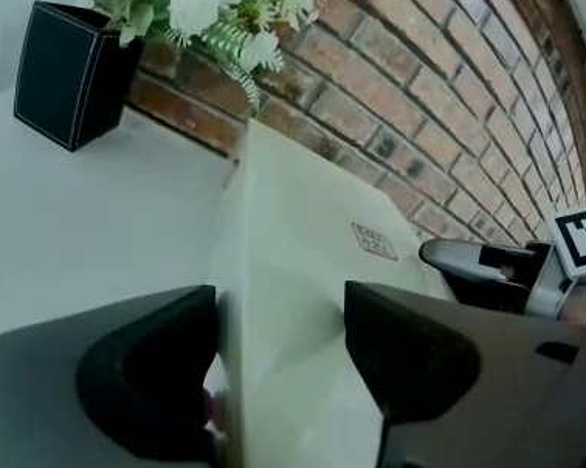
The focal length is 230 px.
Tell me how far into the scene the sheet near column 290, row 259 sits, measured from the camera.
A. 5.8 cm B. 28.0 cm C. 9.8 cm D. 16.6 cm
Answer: C
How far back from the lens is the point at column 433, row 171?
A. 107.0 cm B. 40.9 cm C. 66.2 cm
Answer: B
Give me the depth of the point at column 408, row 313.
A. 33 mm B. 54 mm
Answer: B
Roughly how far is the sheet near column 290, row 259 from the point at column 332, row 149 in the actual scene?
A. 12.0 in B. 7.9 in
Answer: A
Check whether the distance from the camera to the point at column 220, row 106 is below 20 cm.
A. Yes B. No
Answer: B
